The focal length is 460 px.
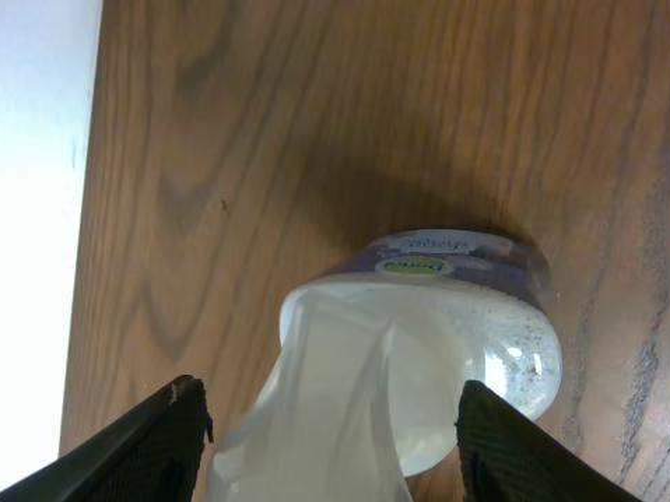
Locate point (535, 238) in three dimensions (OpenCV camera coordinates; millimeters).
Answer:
(87, -5, 200)

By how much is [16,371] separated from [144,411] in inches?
11.64

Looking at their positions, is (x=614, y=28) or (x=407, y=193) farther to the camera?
(x=407, y=193)

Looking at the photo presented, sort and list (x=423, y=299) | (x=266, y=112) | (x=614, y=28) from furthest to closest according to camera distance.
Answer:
(x=266, y=112)
(x=614, y=28)
(x=423, y=299)

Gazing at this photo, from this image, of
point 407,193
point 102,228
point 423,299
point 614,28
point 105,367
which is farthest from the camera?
point 105,367

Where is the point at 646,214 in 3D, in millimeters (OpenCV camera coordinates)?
(124, -15, 182)

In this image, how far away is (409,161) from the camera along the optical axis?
0.215 metres

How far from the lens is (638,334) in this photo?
0.191 meters

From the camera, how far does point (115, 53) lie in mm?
271

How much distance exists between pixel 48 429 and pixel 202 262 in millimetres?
211

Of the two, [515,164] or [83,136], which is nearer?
[515,164]

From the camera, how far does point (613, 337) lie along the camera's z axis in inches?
7.69

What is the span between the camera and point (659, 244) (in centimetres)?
18.2

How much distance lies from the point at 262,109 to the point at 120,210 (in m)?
0.125

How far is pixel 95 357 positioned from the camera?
33.2cm

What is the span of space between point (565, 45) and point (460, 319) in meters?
0.134

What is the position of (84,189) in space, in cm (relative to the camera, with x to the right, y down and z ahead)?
(-17.0, -4.2, 30.4)

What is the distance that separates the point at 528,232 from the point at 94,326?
29.6 centimetres

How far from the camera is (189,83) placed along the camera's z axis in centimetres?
25.5

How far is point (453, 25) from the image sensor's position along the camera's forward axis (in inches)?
7.72

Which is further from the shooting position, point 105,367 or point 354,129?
point 105,367

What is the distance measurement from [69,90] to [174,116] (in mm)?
71

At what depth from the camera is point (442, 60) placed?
201 millimetres
